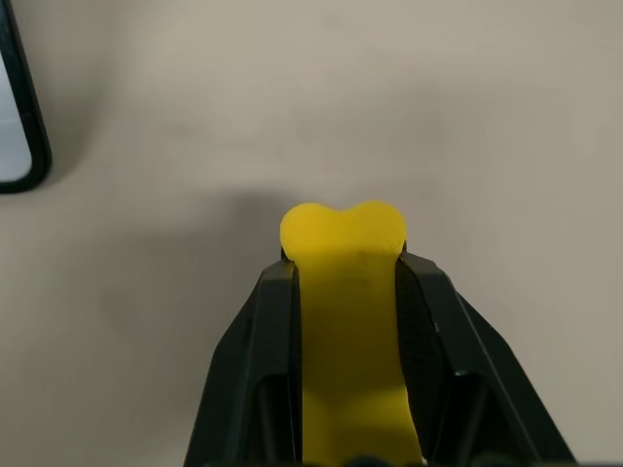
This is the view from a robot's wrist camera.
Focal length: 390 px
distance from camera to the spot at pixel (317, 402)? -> Roughly 8.3cm.
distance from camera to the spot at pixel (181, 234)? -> Roughly 11.7cm.
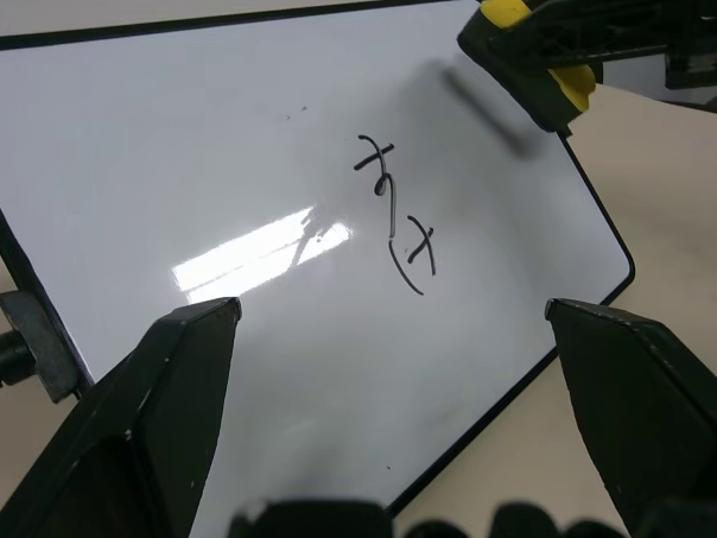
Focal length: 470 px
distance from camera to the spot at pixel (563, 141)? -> Roughly 26.8cm.
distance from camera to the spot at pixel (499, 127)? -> Roughly 24.1cm.
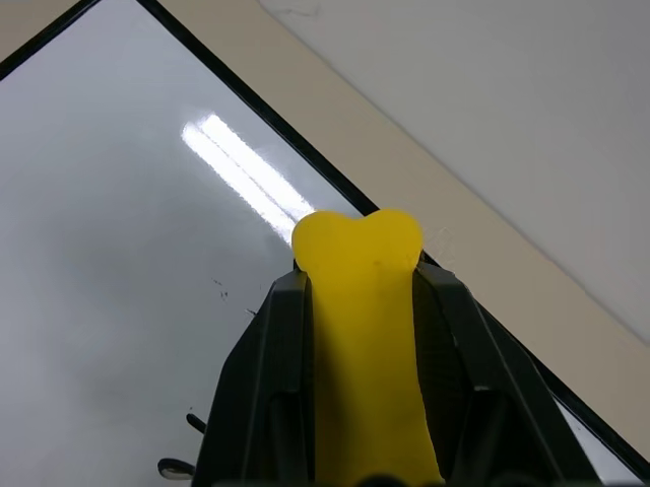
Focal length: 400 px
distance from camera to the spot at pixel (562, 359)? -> Roughly 11.8cm.
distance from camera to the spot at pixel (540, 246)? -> Roughly 12.6cm.
